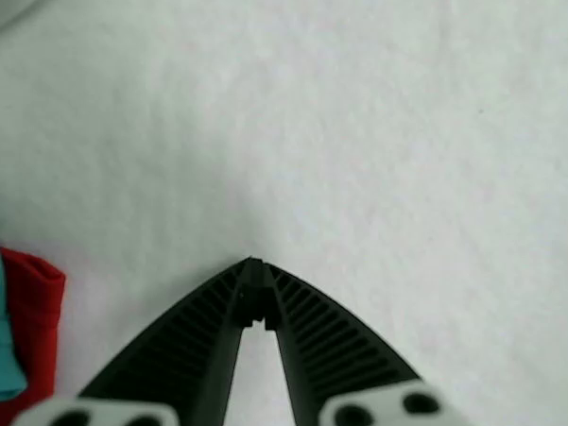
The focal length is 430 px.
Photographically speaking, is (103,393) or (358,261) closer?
(103,393)

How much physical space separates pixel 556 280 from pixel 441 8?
0.335 ft

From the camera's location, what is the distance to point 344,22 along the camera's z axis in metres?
0.138

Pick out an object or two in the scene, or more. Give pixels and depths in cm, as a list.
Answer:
- white shirt (362, 124): 14.4 cm
- red shirt (27, 315): 14.6 cm

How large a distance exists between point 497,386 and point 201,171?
0.133m

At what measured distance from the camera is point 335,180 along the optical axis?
14.7 centimetres

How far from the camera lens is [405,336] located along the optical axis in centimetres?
15.5

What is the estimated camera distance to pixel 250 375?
0.525 feet

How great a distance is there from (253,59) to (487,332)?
4.98 inches

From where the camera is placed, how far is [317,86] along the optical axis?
14.1cm

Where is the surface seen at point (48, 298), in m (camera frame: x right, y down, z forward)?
(-0.080, 0.029, 0.146)

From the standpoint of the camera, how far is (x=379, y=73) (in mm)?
140

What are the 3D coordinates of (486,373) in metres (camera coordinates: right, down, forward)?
(0.074, 0.059, 0.158)

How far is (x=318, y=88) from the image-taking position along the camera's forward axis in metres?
0.142

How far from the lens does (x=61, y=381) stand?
0.164m

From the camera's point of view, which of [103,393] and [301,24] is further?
[301,24]

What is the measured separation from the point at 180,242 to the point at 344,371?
83 mm
